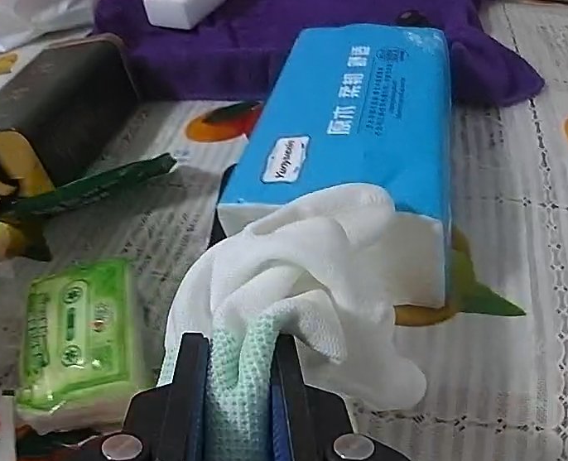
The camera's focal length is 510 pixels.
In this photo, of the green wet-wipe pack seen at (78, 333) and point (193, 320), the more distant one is the green wet-wipe pack seen at (78, 333).
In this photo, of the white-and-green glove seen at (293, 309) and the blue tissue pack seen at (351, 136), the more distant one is the blue tissue pack.
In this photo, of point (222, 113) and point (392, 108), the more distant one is point (222, 113).
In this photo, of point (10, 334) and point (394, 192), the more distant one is point (10, 334).
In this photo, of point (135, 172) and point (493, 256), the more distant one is point (135, 172).
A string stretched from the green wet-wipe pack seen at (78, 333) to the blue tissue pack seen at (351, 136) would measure 13.9 centimetres.
